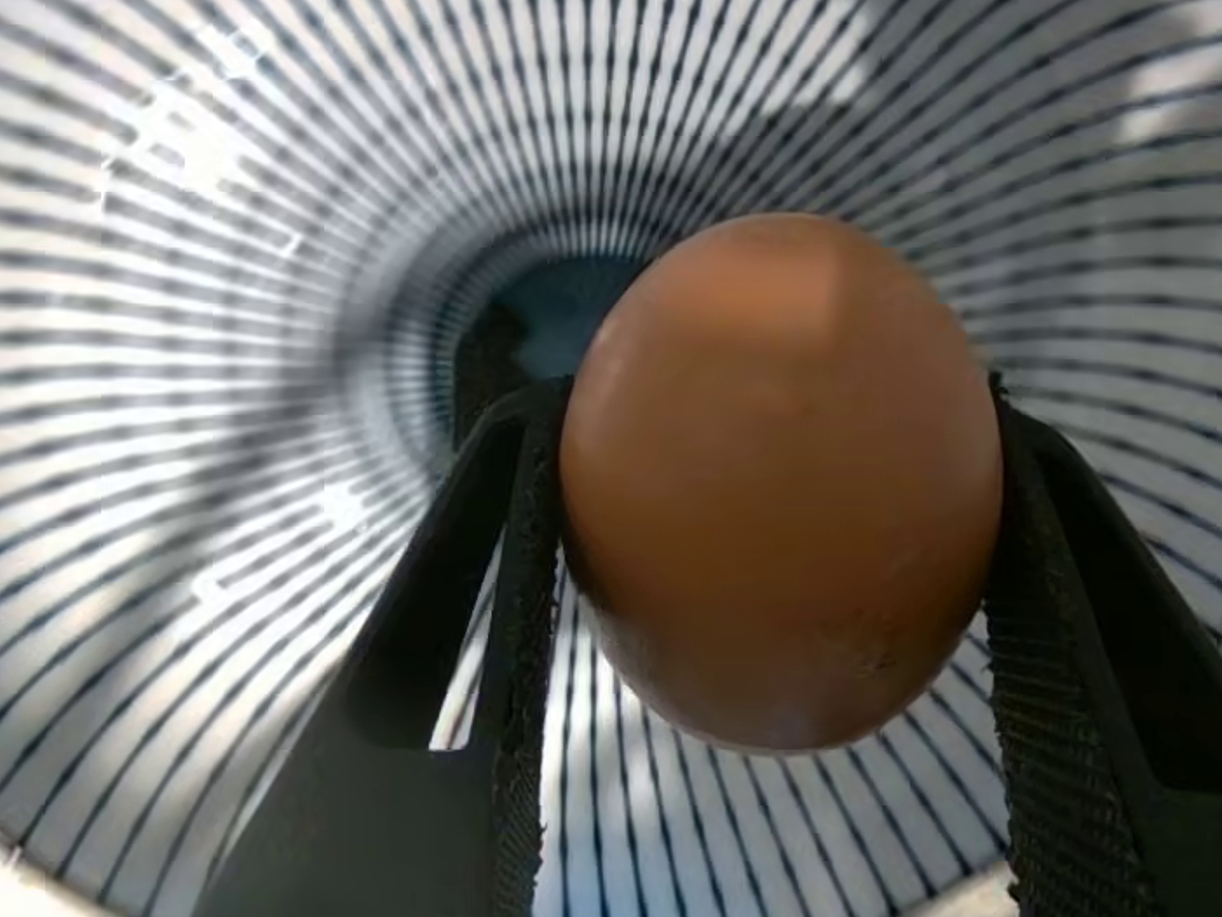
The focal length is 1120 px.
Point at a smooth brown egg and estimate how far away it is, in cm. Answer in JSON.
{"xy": [778, 455], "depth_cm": 9.9}
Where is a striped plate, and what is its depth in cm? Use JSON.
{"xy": [143, 133], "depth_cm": 12.4}
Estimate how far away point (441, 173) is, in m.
0.134
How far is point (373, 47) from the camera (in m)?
0.126
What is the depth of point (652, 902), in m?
0.174
